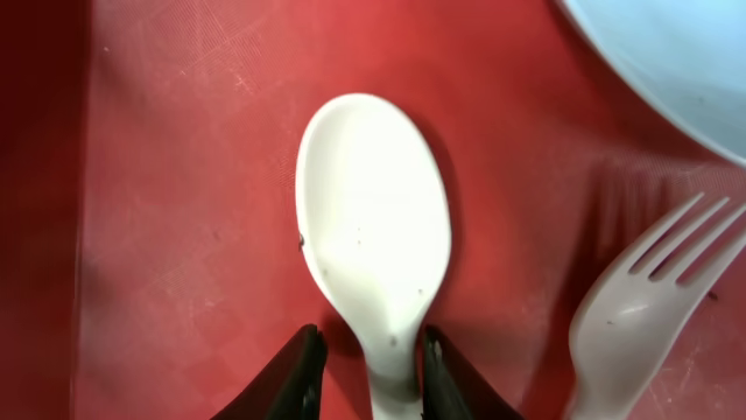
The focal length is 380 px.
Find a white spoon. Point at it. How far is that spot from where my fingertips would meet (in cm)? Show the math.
Where the fingertips would meet: at (369, 344), depth ≈ 9.5 cm
White spoon: at (371, 205), depth ≈ 8.3 cm
Forward = object depth - fingertip depth = 8.3 - 9.5 = -1.2 cm
Right of the fingertips ≈ 0.0 cm
Down from the fingertips ≈ -3.5 cm
Distance = √(forward² + right² + down²) = √((-1.2)² + 0.0² + (-3.5)²) = 3.7 cm
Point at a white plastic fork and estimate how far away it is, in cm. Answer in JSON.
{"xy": [635, 309], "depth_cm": 9.3}
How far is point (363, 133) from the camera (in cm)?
8.1
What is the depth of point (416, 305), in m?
0.09
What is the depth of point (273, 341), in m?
0.10
